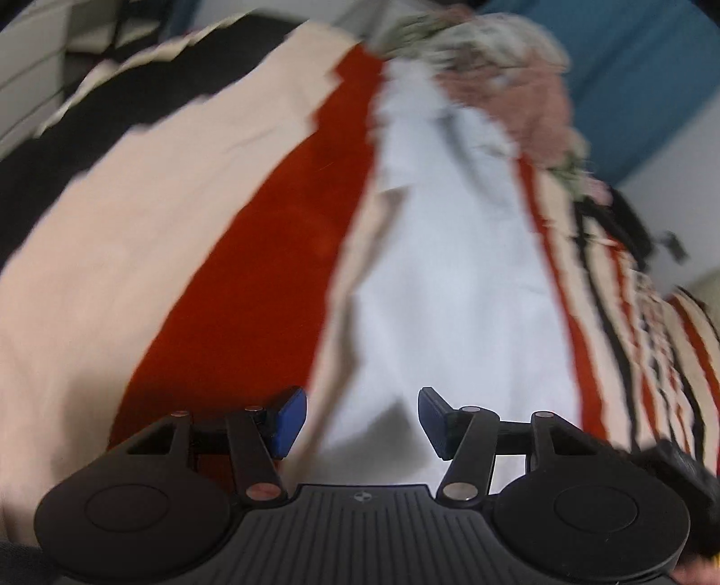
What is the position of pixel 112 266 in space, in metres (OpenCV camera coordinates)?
(-0.132, -0.024, 0.140)

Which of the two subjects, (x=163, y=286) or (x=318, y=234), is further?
(x=318, y=234)

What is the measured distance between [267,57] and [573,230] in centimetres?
65.4

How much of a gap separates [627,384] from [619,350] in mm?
69

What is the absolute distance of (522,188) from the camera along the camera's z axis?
525mm

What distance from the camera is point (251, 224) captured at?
202 millimetres

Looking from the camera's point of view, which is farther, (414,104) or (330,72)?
(414,104)

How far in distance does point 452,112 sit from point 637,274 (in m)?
0.774

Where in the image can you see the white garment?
(450,270)

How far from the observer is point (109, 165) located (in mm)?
157

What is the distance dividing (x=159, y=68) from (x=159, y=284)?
0.773 feet

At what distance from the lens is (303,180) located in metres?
0.245

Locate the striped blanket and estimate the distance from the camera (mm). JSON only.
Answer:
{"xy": [158, 203], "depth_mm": 169}

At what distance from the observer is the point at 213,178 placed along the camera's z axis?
0.657ft

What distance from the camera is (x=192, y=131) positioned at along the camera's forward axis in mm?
208

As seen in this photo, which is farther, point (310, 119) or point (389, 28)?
point (389, 28)

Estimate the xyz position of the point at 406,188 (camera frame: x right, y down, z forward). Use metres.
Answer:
(0.041, -0.117, 0.306)

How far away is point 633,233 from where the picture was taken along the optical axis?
1.387 metres

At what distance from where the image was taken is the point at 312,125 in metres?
0.287
